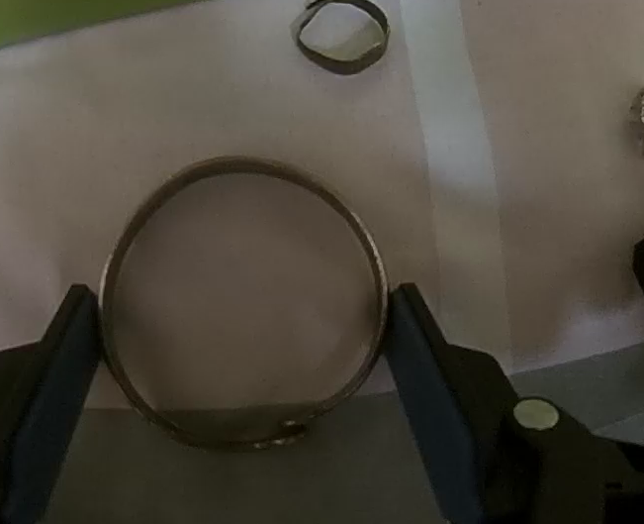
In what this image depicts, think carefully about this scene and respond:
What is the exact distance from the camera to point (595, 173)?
0.14m

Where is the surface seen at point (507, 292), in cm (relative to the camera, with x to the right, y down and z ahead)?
(4.1, 0.8, 13.1)

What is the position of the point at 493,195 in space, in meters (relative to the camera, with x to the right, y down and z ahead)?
(0.039, -0.014, 0.133)

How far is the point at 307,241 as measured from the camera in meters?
0.13

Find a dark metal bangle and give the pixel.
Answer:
(240,298)

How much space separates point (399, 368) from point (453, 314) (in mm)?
21

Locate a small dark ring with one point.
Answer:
(339,33)

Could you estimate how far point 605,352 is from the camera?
132 mm

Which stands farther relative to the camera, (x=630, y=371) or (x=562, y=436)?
(x=630, y=371)

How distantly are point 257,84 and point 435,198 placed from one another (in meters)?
0.05

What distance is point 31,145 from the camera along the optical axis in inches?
4.91

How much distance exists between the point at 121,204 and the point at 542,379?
101 mm

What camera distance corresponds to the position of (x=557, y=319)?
13.2 centimetres

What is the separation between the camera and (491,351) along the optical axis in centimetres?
13.0

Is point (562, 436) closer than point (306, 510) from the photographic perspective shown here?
Yes

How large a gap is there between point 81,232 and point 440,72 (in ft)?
0.29

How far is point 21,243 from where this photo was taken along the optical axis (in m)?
0.12

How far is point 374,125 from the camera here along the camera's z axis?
133mm

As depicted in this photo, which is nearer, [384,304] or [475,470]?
[475,470]
